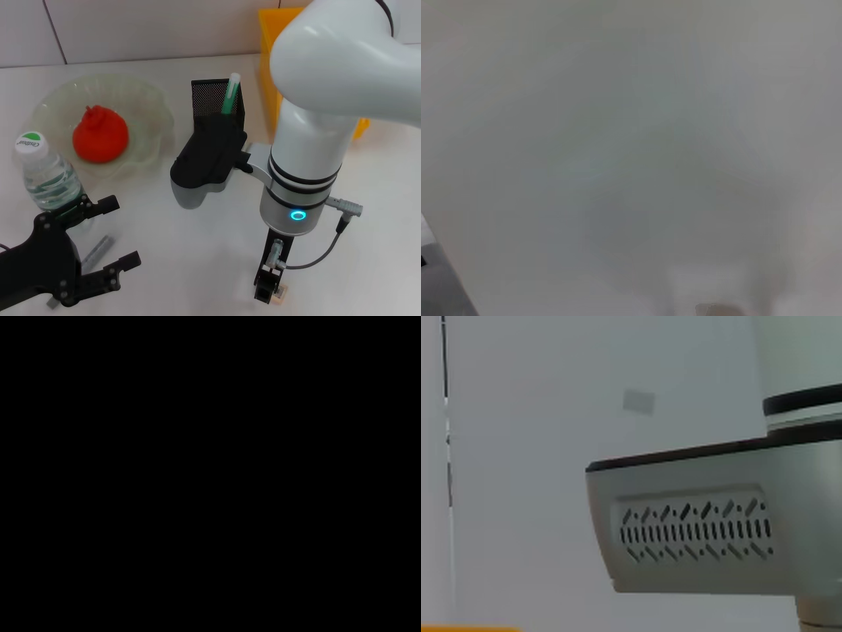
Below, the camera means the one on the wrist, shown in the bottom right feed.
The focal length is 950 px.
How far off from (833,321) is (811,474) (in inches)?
2.50

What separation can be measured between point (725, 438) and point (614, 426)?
0.105 m

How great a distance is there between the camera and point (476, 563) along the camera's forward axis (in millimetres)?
942

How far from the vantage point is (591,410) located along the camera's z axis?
89.8 cm

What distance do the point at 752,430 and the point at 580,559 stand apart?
0.205 m

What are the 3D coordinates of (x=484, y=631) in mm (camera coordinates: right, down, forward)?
(-89, 94, 581)

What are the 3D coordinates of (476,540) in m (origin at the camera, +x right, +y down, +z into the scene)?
(-0.152, 0.065, 0.940)

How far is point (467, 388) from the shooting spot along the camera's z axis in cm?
93.0

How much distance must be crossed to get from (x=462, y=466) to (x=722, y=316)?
295 mm

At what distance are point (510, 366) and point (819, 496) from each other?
2.015 ft

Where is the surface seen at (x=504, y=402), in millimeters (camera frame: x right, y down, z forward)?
(-123, -69, 920)

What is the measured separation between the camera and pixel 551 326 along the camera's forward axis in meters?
0.901

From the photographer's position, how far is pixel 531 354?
2.984ft

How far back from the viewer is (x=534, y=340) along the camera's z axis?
0.908 meters

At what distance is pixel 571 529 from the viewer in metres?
0.912

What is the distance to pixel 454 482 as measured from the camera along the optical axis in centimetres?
94.1

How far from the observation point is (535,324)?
35.66 inches

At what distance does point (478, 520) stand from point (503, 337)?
0.182 m
